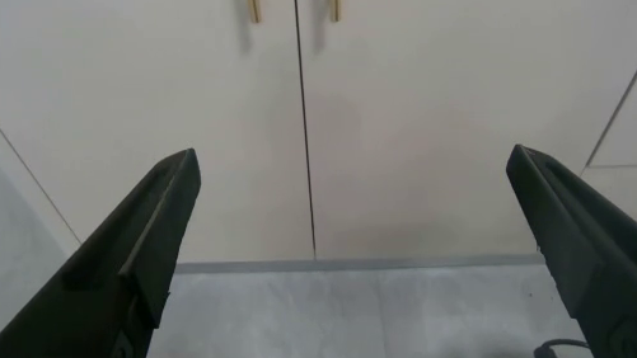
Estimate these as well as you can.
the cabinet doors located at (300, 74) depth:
479 mm.
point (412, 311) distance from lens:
785 mm.
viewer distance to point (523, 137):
552 mm.
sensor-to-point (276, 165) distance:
579 mm.
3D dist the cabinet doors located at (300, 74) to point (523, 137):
310 mm.
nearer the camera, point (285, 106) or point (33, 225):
Point (285, 106).
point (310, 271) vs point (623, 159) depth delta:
274 mm.
